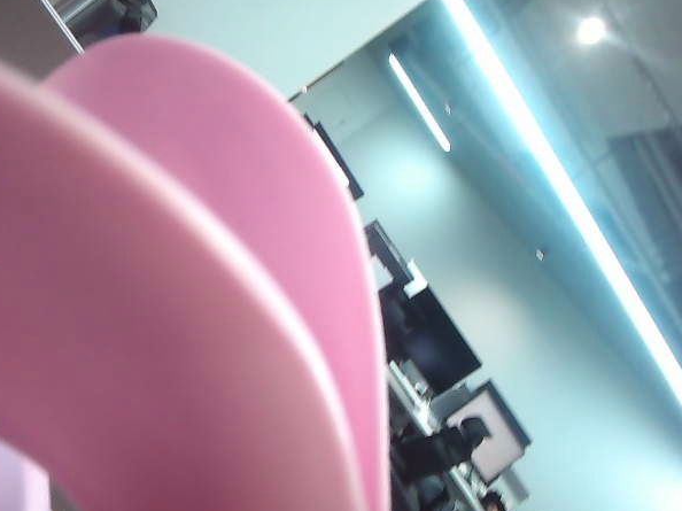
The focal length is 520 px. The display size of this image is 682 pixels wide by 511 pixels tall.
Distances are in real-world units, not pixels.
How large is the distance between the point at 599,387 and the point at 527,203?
182.8 centimetres

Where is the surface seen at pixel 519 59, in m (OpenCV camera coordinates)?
(1.216, -1.338, 3.564)

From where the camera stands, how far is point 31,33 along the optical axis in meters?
0.51

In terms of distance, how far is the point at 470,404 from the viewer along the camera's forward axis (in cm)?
377.2

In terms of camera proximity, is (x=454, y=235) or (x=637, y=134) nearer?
(x=637, y=134)

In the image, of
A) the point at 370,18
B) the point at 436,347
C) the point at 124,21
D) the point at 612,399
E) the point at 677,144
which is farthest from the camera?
the point at 612,399

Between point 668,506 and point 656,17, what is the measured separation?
4096 mm

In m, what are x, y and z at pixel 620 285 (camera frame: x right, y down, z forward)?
(1.912, 0.204, 3.598)

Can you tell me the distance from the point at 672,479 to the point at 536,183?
2817 mm

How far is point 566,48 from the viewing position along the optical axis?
3.08 metres

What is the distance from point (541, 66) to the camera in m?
3.43

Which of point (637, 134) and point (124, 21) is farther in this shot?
point (637, 134)

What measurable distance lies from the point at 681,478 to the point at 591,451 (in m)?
0.76

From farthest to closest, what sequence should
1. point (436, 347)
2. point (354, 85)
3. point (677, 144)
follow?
1. point (354, 85)
2. point (436, 347)
3. point (677, 144)

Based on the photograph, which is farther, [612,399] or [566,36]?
[612,399]

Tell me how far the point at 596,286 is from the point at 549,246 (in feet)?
1.83

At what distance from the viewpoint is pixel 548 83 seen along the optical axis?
11.450 ft

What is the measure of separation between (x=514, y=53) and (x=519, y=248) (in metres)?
2.14

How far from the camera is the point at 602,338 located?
4.87 m

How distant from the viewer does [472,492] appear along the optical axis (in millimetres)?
3578

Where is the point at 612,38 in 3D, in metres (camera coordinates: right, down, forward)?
(1.381, -1.104, 2.659)

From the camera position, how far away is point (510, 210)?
523.0 cm

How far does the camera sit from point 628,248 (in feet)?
12.86
